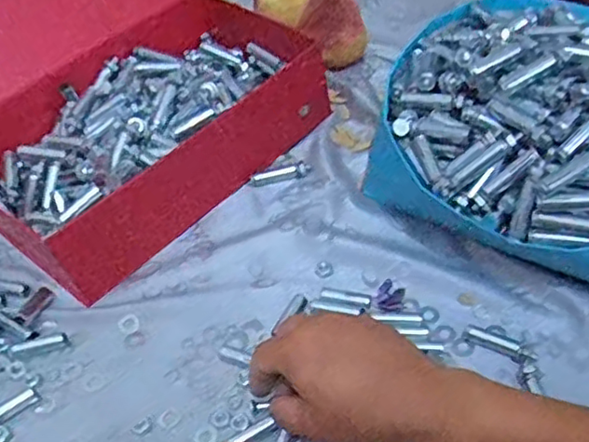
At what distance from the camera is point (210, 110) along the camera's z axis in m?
0.569

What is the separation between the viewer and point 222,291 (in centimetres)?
50.8

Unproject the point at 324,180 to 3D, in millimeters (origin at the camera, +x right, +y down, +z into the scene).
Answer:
(29, -35, 573)

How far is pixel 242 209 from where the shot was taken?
56.9cm

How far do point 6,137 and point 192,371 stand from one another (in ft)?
0.978

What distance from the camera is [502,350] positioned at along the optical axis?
0.423 metres

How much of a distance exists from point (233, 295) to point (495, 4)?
13.22 inches

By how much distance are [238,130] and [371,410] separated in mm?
318

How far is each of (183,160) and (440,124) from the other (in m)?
0.228

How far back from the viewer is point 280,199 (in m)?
0.570

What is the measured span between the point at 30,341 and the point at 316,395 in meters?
0.259

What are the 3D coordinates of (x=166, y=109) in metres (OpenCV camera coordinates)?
(-0.108, -0.093, 0.578)

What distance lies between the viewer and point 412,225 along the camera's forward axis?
1.702 ft

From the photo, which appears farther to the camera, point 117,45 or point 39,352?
point 117,45

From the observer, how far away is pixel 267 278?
506 mm

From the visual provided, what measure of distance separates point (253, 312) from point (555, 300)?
0.230 meters

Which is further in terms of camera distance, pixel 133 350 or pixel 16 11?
pixel 16 11

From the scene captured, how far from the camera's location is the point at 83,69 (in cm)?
64.4

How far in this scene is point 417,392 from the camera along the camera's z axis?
33.2cm

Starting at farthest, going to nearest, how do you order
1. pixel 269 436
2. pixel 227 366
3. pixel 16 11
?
pixel 16 11 → pixel 227 366 → pixel 269 436

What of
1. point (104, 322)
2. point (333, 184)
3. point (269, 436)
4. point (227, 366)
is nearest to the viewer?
point (269, 436)

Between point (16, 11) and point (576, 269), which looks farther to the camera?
point (16, 11)

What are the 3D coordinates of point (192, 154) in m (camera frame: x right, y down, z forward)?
(-0.085, -0.054, 0.566)
